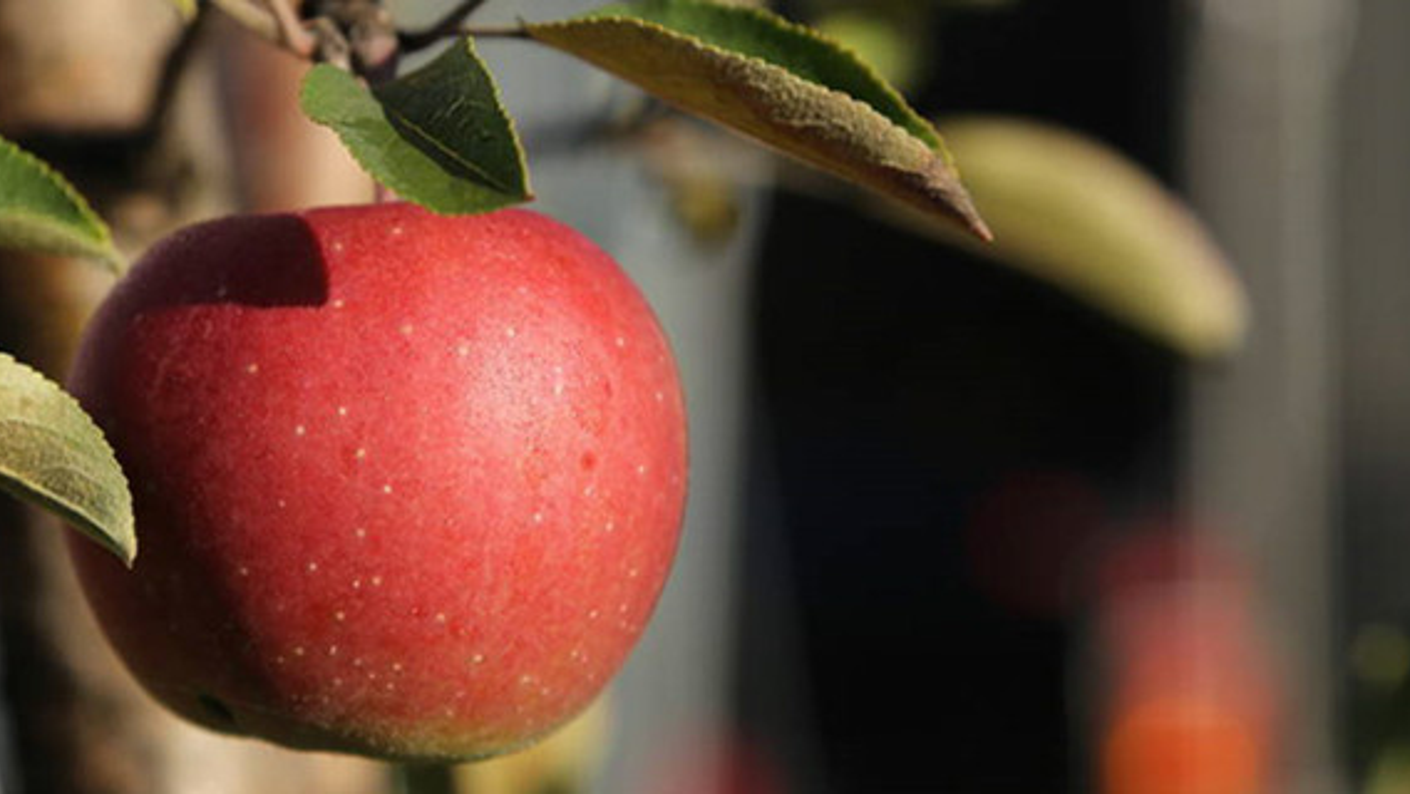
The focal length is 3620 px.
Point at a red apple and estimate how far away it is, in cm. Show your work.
Position in the image: (383, 475)
Endpoints: (120, 460), (681, 495)
Span in the image = sqrt((681 - 120)^2 + (495 - 460)^2) = 562 px
Actual span: about 7.8 cm
Depth = focal length * actual span / span in the image = 3620 * 7.8 / 562 = 50.2 cm
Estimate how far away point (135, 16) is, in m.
0.666
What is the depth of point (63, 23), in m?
0.662
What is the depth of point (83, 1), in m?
0.667
